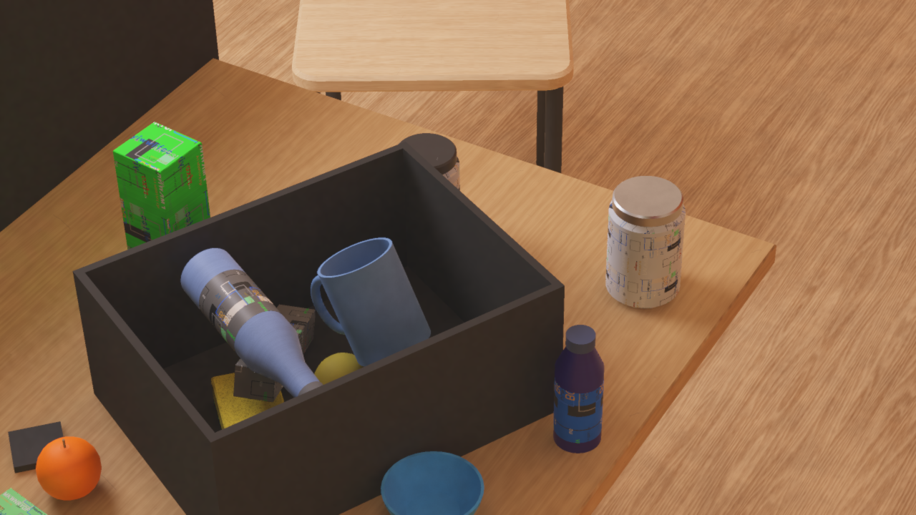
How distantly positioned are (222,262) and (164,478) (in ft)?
0.744

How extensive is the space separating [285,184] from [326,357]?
0.325 metres

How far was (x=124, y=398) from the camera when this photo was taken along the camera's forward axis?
202.7 centimetres

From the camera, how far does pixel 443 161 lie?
2.224 meters

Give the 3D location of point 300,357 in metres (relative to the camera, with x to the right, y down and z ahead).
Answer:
(-0.155, 0.099, 1.951)

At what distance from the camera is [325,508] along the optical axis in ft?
6.448

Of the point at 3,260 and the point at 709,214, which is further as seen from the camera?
the point at 709,214

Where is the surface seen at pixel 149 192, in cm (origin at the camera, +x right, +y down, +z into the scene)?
(-32.9, -6.9, 211.4)

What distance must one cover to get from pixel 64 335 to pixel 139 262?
7.92 inches

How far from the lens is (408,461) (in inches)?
78.40

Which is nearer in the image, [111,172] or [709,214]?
[111,172]

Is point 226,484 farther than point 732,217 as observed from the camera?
No

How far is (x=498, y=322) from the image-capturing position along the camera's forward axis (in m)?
1.963

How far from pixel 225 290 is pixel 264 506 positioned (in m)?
0.230

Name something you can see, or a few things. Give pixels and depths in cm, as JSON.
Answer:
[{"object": "jar", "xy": [645, 242], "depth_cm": 215.6}]

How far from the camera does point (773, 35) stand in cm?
398.7

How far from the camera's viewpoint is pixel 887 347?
325.2cm

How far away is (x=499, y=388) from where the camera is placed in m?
2.019
